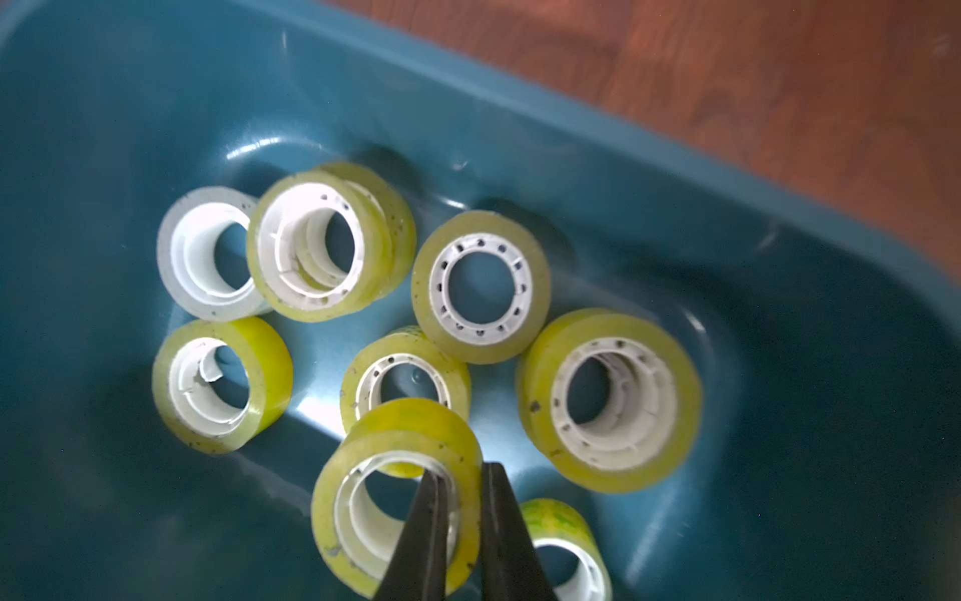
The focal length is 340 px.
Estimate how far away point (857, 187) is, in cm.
12.4
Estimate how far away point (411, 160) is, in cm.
12.6
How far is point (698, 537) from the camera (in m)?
0.121
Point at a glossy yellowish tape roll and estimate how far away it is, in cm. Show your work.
Pixel: (622, 452)
Opposite edges: (547, 457), (673, 339)
Size in the image = sqrt((673 - 547)**2 + (457 - 339)**2) = 173 px
Physical size ~ 4.7 cm
Distance = focal length * physical size / size in the image = 340 * 4.7 / 173 = 9.2 cm
